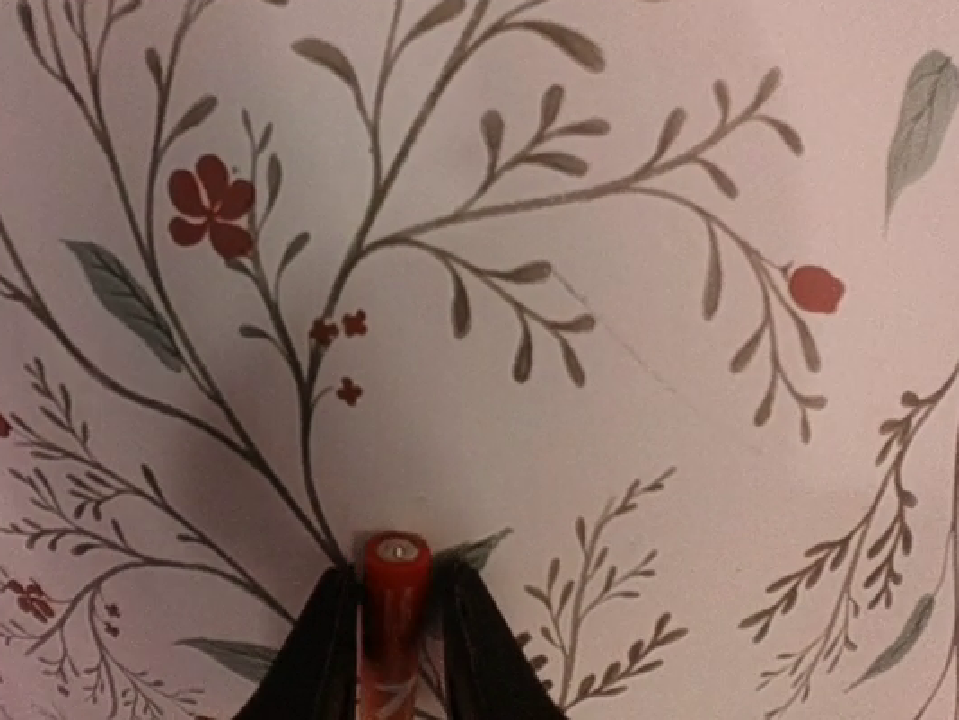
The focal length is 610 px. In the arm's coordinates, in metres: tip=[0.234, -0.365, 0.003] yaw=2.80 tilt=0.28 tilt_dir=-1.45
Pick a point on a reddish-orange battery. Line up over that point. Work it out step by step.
Reddish-orange battery: at (392, 622)
Where the gripper would land: (400, 597)
Error right in the image ≈ -0.001 m
Error up in the image ≈ -0.004 m
Image right, in the arm's axes = (cos(yaw), sin(yaw)) = (cos(2.80), sin(2.80)) = (-0.942, 0.335)
Image up, in the arm's axes = (-sin(yaw), cos(yaw)) = (-0.335, -0.942)
Move = error right × image right + error up × image up = -0.001 × (-0.942, 0.335) + (-0.004) × (-0.335, -0.942) = (0.002, 0.003) m
Target = tip + move = (0.234, -0.365) + (0.002, 0.003) = (0.236, -0.362) m
Distance to move = √(0.002² + 0.003²) = 0.004 m
Lined up already (within 0.02 m)? 0.004 < 0.02, so yes
